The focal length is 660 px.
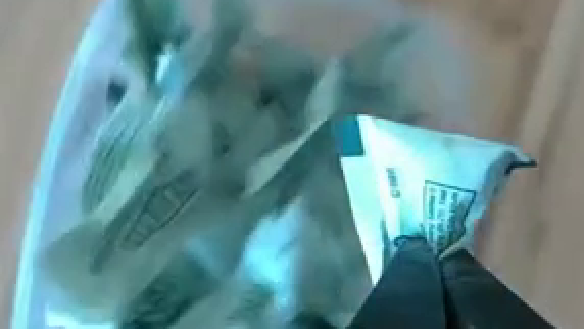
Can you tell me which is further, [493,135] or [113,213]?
[493,135]

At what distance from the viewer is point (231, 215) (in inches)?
6.25

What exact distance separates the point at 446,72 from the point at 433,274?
5.27 inches

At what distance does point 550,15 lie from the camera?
21.9 cm

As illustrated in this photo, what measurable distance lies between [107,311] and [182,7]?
7.2 cm

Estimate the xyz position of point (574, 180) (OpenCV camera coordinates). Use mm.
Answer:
(97, 6, 216)

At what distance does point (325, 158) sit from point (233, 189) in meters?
0.02

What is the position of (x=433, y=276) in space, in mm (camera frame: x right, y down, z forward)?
(20, 16, 92)

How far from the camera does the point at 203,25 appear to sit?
0.540 feet

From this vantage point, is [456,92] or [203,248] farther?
[456,92]

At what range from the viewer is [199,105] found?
162mm

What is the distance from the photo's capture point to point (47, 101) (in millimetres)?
201

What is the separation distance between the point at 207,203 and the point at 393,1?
3.88 inches

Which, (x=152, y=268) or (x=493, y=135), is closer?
(x=152, y=268)

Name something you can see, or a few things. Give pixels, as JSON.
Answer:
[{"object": "container", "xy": [58, 244]}]

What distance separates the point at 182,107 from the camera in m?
0.16

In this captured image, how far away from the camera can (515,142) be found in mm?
215

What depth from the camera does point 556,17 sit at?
220 millimetres
